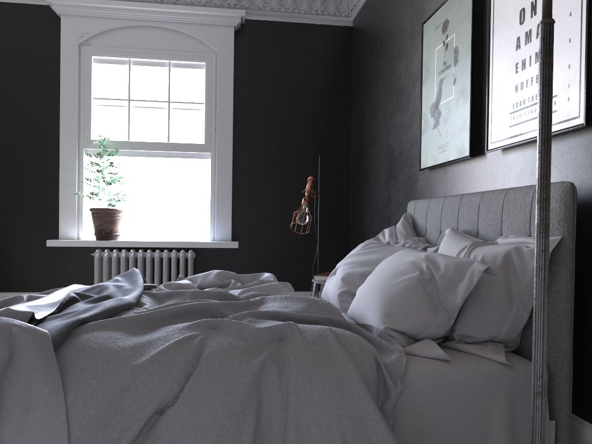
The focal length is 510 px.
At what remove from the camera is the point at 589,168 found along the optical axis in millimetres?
2086

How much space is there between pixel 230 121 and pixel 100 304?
380 cm

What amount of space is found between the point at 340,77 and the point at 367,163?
132 centimetres

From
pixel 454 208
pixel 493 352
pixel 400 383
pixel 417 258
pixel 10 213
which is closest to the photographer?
pixel 400 383

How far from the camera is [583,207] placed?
6.95 feet

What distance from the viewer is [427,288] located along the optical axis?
221 cm

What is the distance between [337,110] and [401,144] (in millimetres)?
1898

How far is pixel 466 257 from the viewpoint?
233 centimetres

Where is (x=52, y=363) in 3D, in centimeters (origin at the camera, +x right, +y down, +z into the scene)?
(-82, 44, 172)

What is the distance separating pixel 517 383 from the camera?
1993 mm

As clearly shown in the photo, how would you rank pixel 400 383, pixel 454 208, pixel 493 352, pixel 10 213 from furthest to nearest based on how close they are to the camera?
1. pixel 10 213
2. pixel 454 208
3. pixel 493 352
4. pixel 400 383

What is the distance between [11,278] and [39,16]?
2.87 metres

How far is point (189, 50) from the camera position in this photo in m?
5.71

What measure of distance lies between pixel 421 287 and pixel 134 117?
14.5ft

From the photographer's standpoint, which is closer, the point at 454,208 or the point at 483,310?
the point at 483,310

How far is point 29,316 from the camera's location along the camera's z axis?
192 cm

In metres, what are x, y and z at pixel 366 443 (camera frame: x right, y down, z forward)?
(0.24, 0.71, 1.71)

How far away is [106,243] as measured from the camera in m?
5.43

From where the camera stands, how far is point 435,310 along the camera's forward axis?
85.8 inches

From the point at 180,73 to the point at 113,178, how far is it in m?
1.38

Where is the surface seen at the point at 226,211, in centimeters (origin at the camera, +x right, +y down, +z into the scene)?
(-78, -23, 575)

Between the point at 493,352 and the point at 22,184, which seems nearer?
the point at 493,352

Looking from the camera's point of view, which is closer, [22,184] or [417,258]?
[417,258]
